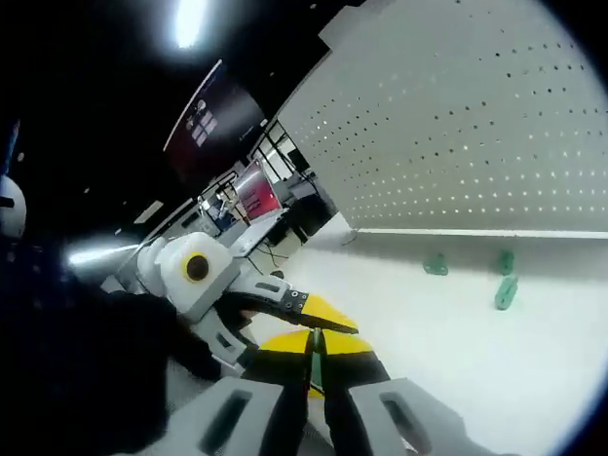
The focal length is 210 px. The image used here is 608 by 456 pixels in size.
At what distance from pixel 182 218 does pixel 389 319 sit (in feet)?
21.693

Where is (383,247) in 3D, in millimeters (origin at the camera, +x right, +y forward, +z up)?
(170, 419, -40)

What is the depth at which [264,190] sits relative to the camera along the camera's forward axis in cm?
83.5

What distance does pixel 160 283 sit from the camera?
0.150 meters

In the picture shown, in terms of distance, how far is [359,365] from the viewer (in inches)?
2.63

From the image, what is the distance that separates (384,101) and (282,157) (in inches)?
207.61

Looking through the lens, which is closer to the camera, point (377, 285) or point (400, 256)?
point (377, 285)

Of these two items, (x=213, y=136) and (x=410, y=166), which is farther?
(x=213, y=136)

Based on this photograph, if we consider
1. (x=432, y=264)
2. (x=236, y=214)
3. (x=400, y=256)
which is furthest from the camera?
(x=236, y=214)

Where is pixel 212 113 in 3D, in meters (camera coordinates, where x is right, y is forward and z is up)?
(-0.359, 0.660, 0.448)

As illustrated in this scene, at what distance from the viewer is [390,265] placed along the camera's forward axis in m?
0.357

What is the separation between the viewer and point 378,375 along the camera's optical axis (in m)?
0.059

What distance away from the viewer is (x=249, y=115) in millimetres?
621

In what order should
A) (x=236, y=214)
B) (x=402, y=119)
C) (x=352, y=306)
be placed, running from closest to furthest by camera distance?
1. (x=402, y=119)
2. (x=352, y=306)
3. (x=236, y=214)

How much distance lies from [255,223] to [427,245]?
2.796 ft

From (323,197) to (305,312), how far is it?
258.2 centimetres

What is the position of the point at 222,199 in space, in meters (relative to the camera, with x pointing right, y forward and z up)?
(-2.237, 5.332, 0.796)

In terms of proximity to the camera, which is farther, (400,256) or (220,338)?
(400,256)

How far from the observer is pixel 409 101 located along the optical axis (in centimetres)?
22.1

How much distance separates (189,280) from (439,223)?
1.261 feet

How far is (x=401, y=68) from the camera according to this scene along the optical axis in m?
0.190

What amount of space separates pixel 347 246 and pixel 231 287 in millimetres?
385

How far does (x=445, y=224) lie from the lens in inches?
12.08
